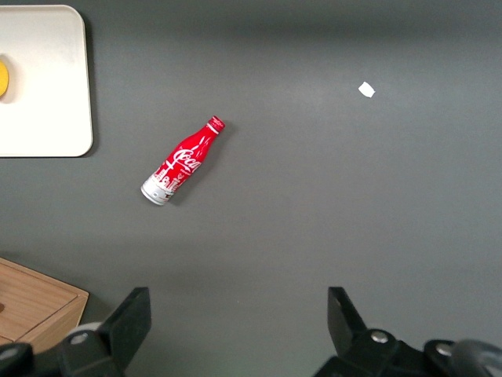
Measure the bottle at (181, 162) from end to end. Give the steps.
True size ≈ 18.7 cm
Edges: (148, 198), (220, 121)
Size in the image = √((220 - 148)² + (198 - 121)²) = 105 px
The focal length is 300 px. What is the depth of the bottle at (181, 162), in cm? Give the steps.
Distance = focal length · true size / size in the image = 300 · 18.7 / 105 = 53.4 cm
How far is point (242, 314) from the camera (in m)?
0.604
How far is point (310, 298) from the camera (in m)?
0.599
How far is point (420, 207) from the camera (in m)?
0.578
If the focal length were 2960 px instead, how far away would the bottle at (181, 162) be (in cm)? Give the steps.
Distance = focal length · true size / size in the image = 2960 · 18.7 / 105 = 527.2 cm
